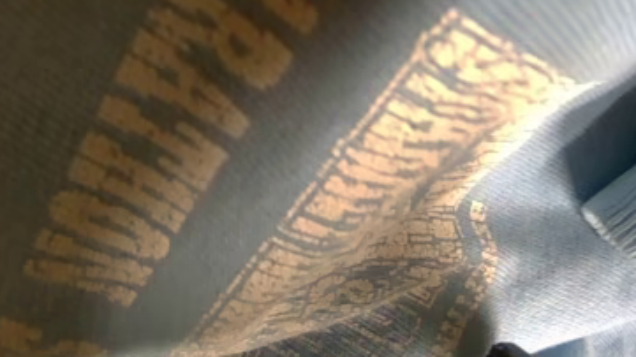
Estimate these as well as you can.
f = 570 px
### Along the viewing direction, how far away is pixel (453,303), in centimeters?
Somewhere near 10.4 cm.

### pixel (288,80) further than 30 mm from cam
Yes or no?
yes

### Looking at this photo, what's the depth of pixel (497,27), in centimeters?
Pixel (497,27) sits about 6.7 cm away.

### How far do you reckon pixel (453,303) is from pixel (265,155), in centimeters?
Roughly 5.2 cm.

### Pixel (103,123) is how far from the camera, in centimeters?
6.6 cm, roughly.

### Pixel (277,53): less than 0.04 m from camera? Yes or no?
no

